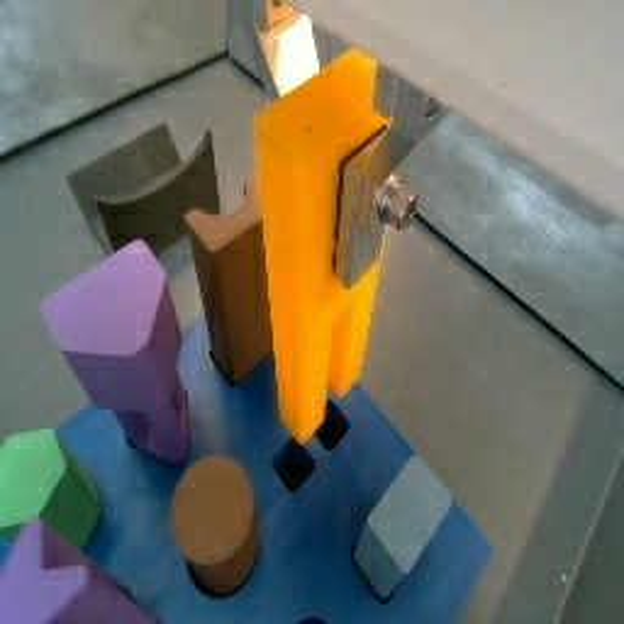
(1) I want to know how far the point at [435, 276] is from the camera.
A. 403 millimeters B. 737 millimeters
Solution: A. 403 millimeters
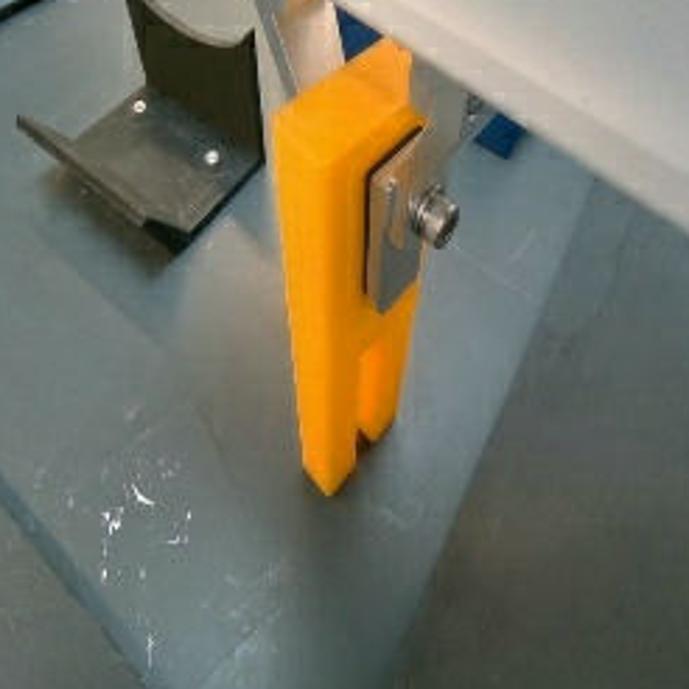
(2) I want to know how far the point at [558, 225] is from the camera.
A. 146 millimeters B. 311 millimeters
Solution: B. 311 millimeters
